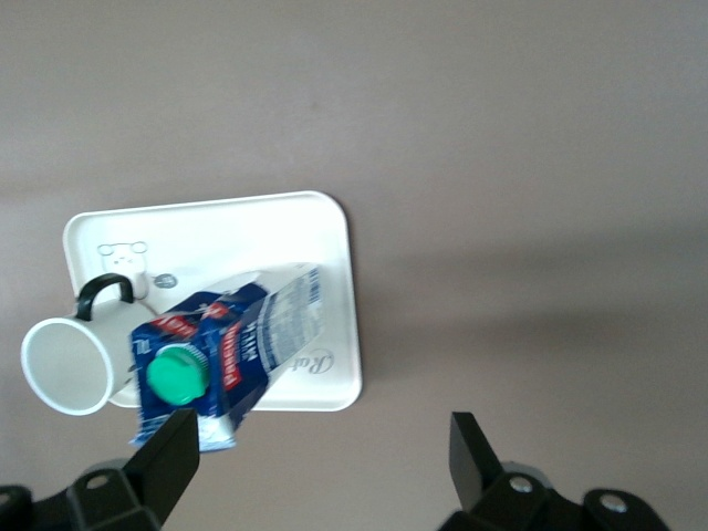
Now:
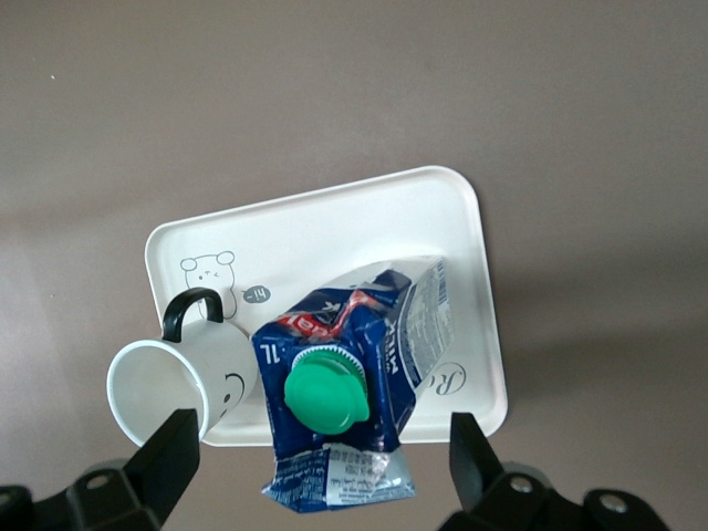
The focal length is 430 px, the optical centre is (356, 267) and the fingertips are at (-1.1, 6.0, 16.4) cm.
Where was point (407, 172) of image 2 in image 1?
[291, 193]
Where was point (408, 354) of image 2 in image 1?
[268, 345]
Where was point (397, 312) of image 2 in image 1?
[253, 316]
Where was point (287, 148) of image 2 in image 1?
[195, 160]
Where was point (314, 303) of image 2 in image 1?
[192, 304]
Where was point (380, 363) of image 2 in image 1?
[217, 358]
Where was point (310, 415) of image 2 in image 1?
[163, 392]
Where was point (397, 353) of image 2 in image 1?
[256, 345]
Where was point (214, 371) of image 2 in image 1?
[120, 346]
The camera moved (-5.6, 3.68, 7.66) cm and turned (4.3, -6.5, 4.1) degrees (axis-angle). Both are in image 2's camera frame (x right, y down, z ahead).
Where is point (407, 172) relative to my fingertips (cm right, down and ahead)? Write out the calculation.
Same point in image 1: (291, 193)
Lens distortion: small
With the camera's turn undone = (291, 193) rotated by (-4.3, 6.5, -4.1) degrees = (337, 229)
Disparity in x = 337 - 407 = -70 px
Pixels from centre = 337 - 356 = -19 px
Depth = (focal length * move right - pixels from centre * move ahead) / disparity = (430 * (-5.6) - (-19) * 7.66) / (-70) = (-2408 - (-145.54)) / (-70) = -2262.46 / (-70) = 32.3 cm
Right of the camera = (x - centre x) * depth / focal length = (407 - 356) * 32.3 / 430 = 3.8 cm
Down from the camera = (y - centre y) * depth / focal length = (172 - 267) * 32.3 / 430 = -7.1 cm
Offset = (right, down, depth) - fingertips = (3.8, -7.1, 32.3) - (-1.1, 6.0, 16.4) = (4.9, -13.1, 15.9) cm
Between the fingers? no
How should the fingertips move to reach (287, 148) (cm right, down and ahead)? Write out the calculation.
Same point in image 1: (195, 160)
Lens distortion: small
With the camera's turn undone = (195, 160) rotated by (-4.3, 6.5, -4.1) degrees = (245, 206)
Disparity in y = 206 - 148 = 58 px
Pixels from centre = 206 - 267 = -61 px
Depth = (focal length * move down - pixels from centre * move ahead) / disparity = (430 * 3.68 - (-61) * 7.66) / 58 = (1582.4 - (-467.26)) / 58 = 2049.66 / 58 = 35.3 cm
Right of the camera = (x - centre x) * depth / focal length = (287 - 356) * 35.3 / 430 = -5.7 cm
Down from the camera = (y - centre y) * depth / focal length = (148 - 267) * 35.3 / 430 = -9.8 cm
Offset = (right, down, depth) - fingertips = (-5.7, -9.8, 35.3) - (-1.1, 6.0, 16.4) = (-4.6, -15.8, 18.9) cm
Between the fingers? no
